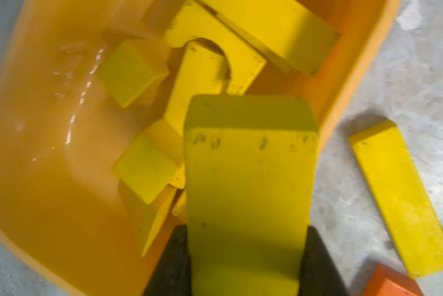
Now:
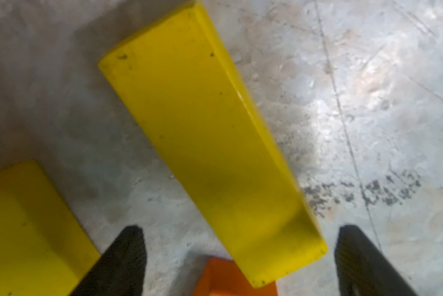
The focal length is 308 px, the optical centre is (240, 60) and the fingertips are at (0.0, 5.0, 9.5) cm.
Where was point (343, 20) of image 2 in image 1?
out of view
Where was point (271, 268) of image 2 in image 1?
[423, 268]
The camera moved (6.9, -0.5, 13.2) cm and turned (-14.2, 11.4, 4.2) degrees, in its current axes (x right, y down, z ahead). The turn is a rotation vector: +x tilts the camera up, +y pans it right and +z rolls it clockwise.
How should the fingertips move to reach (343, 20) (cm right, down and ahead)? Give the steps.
Match in image 1: out of view, so can't triangulate
Depth by eye ≈ 9.5 cm
Right of the camera = (x - centre x) · depth / focal length = (343 - 240) · 9.5 / 308 = 3.2 cm
Down from the camera = (y - centre y) · depth / focal length = (20 - 60) · 9.5 / 308 = -1.2 cm
Offset = (right, down, depth) - fingertips = (3.2, -1.2, 9.5) - (0.0, 5.0, 9.5) = (3.2, -6.2, 0.0) cm
Is that point where the fingertips would close? no
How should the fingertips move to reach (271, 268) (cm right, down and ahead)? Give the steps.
Match in image 1: (423, 268)
Lens distortion: small
Corrected for the turn = (423, 268) rotated by (14.2, -11.4, -4.2) degrees = (342, 150)
Parallax in y = 150 - 268 = -118 px
Pixels from centre = 150 - 60 = 90 px
Depth = (focal length · move down - pixels from centre · move ahead) / parallax = (308 · (-0.5) - 90 · 13.2) / (-118) = (-154 - 1188) / (-118) = -1342 / (-118) = 11.4 cm
Right of the camera ≈ 1.2 cm
Down from the camera ≈ 7.2 cm
Offset = (right, down, depth) - fingertips = (1.2, 7.2, 11.4) - (0.0, 5.0, 9.5) = (1.2, 2.2, 1.9) cm
Is that point where the fingertips would close? no
